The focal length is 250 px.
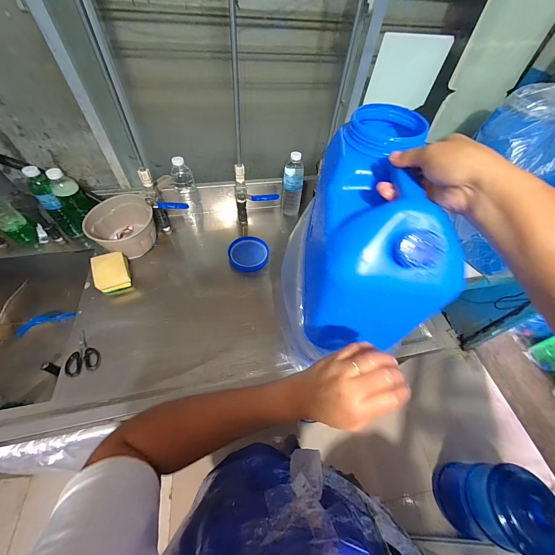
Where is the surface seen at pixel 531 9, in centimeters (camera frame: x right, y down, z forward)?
(63.9, -67.3, 62.3)

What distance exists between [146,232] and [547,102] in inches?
41.80

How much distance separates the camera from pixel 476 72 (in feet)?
2.363

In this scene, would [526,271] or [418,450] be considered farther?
[418,450]

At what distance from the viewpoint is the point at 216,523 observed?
0.747ft

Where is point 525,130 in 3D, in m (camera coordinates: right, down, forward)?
(0.606, -0.359, 0.605)

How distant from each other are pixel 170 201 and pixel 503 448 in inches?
78.11

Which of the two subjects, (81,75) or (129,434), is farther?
(81,75)

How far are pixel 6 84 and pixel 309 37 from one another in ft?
2.829

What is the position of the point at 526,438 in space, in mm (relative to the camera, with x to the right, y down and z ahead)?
(1312, 852, 1308)

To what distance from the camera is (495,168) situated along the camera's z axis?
211mm

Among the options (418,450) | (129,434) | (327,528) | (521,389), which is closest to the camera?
(327,528)

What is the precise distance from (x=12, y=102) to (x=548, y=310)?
114.8 cm

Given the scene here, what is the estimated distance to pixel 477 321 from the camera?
147.6 cm

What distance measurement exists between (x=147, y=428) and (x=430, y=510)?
5.083ft

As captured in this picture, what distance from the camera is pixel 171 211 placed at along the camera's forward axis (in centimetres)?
87.5

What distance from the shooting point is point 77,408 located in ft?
1.668

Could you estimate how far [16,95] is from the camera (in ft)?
2.144

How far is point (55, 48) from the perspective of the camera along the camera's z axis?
0.547m

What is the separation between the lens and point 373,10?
577mm

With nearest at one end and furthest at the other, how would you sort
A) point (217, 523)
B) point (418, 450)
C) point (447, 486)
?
point (217, 523) → point (447, 486) → point (418, 450)

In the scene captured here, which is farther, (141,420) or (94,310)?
(94,310)

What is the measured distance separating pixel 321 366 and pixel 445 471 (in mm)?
1325
